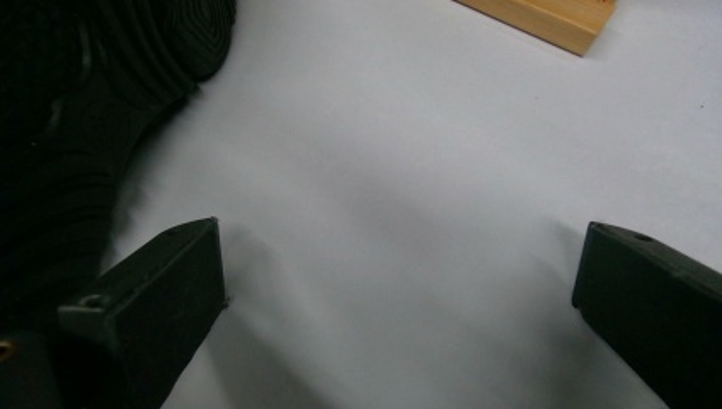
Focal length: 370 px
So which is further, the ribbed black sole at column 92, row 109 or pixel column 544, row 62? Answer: pixel column 544, row 62
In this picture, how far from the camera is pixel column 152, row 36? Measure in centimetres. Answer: 10.0
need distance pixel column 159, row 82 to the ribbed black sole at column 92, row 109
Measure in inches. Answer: 1.0
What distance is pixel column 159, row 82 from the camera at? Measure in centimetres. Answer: 10.8
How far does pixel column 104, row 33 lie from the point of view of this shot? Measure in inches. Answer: 3.5
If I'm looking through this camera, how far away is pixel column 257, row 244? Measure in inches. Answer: 4.2
